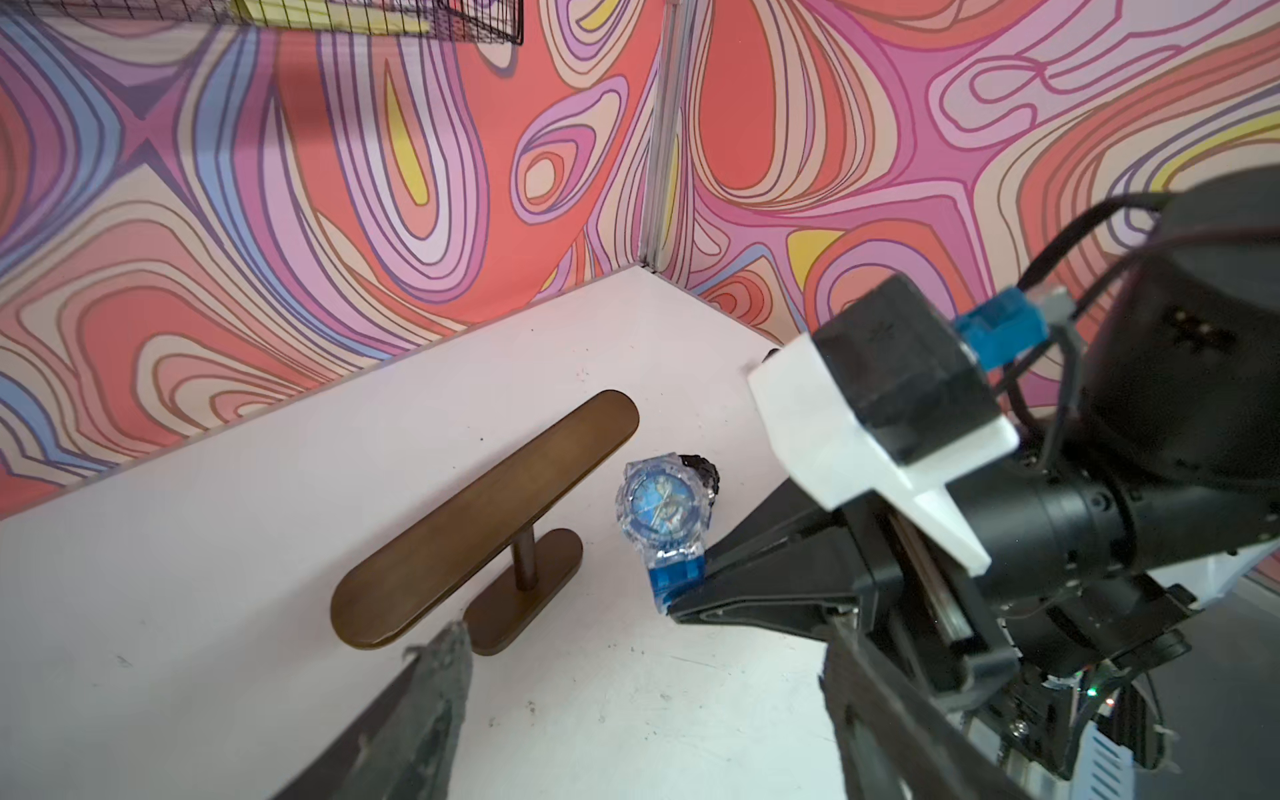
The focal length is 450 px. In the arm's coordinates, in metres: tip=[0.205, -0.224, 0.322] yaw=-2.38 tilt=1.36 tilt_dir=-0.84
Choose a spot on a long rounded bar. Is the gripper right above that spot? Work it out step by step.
Long rounded bar: pixel (485, 512)
Where the gripper would land: below the image
Error right in the image ≈ -0.085 m
Error up in the image ≈ 0.144 m
Image right, in the arm's axes = (cos(yaw), sin(yaw)) = (cos(-2.38), sin(-2.38)) = (-0.724, -0.690)
Image up, in the arm's axes = (-sin(yaw), cos(yaw)) = (0.690, -0.724)
Move = error right * image right + error up * image up = -0.085 * (-0.724, -0.690) + 0.144 * (0.690, -0.724) = (0.161, -0.046) m
Target = tip + move = (0.205, -0.224) + (0.161, -0.046) = (0.366, -0.270) m
Length of the move = sqrt(0.161^2 + (-0.046)^2) = 0.167 m
Lined up (within 0.02 m)? 0.167 >= 0.02, so no
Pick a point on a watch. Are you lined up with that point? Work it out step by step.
Watch: pixel (661, 512)
Where the gripper would land: below the image
Error right in the image ≈ 0.015 m
Error up in the image ≈ 0.070 m
Image right, in the arm's axes = (cos(yaw), sin(yaw)) = (cos(-2.38), sin(-2.38)) = (-0.724, -0.690)
Image up, in the arm's axes = (-sin(yaw), cos(yaw)) = (0.690, -0.724)
Move = error right * image right + error up * image up = 0.015 * (-0.724, -0.690) + 0.070 * (0.690, -0.724) = (0.037, -0.061) m
Target = tip + move = (0.205, -0.224) + (0.037, -0.061) = (0.242, -0.285) m
Length of the move = sqrt(0.037^2 + (-0.061)^2) = 0.071 m
Lined up (within 0.02 m)? 0.071 >= 0.02, so no
